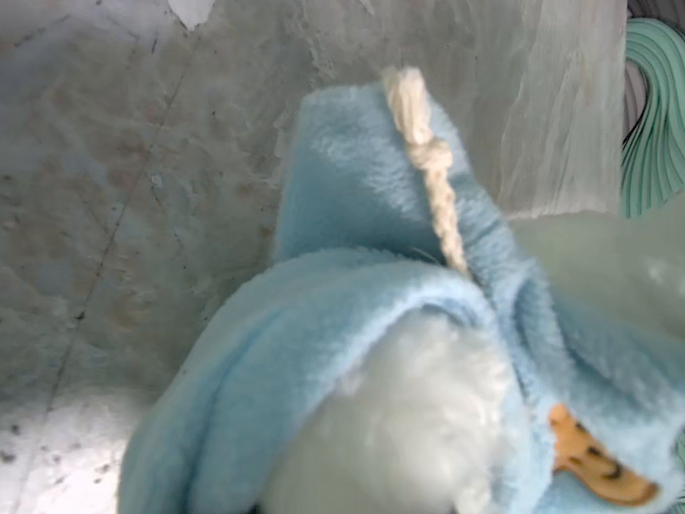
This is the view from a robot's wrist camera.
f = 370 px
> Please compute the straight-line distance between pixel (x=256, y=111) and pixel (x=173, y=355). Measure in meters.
Roughly 0.090 meters in a straight line.
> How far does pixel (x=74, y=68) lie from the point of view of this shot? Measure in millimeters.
Roughly 106 millimeters.
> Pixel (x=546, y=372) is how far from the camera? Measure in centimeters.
The depth is 8.1 centimeters.
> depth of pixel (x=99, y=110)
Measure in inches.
4.4 inches.
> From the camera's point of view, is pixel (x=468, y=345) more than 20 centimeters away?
no
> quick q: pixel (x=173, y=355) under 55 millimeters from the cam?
no
